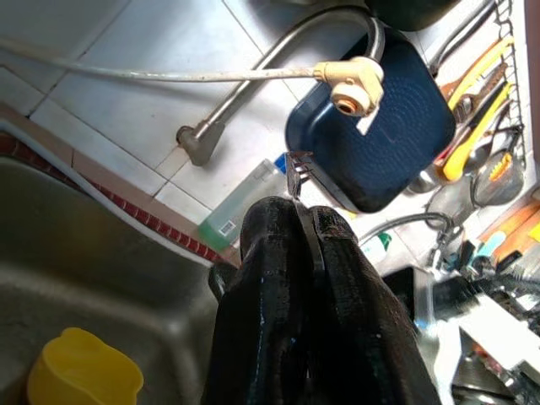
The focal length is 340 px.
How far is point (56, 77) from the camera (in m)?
0.394
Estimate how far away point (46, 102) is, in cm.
40.3
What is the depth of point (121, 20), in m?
0.396
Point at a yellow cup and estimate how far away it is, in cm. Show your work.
Pixel: (83, 371)
Opposite edges: (33, 366), (138, 366)
Size in pixels = 138 − 33 = 105 px
True size ≈ 10.6 cm
Distance from the camera = focal length × true size / size in pixels = 340 × 10.6 / 105 = 34.3 cm
